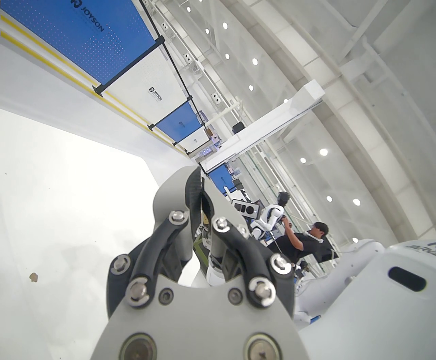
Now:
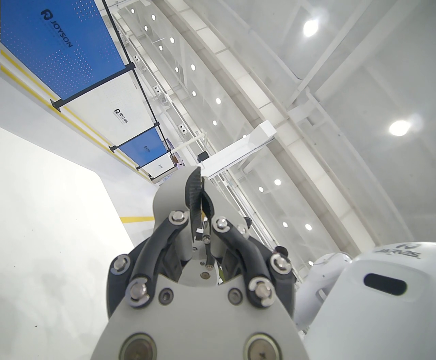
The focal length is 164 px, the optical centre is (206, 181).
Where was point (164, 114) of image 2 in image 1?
[196, 83]
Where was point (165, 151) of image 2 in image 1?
[199, 125]
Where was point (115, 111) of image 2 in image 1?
[150, 89]
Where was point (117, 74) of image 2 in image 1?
[148, 51]
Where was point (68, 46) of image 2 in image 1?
[101, 31]
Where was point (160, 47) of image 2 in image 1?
[188, 9]
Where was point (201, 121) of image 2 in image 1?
[235, 87]
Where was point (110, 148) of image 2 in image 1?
[148, 126]
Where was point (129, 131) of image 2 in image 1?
[164, 108]
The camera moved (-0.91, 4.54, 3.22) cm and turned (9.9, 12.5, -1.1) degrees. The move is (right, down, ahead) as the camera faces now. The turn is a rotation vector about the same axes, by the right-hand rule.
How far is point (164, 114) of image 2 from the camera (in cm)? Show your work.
Match in image 1: (196, 83)
Lens distortion: small
Without the rotation = (196, 83) rotated by (-9.9, -12.5, 1.1) degrees = (163, 115)
Shift in x = 163 - 164 = -1 px, too small to triangulate
Estimated depth ≈ 693.2 cm
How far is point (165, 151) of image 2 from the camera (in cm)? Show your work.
Match in image 1: (199, 125)
Lens distortion: small
Without the rotation = (199, 125) rotated by (-9.9, -12.5, 1.1) degrees = (164, 154)
Shift in y = 154 - 151 = 3 px, too small to triangulate
Estimated depth ≈ 482.4 cm
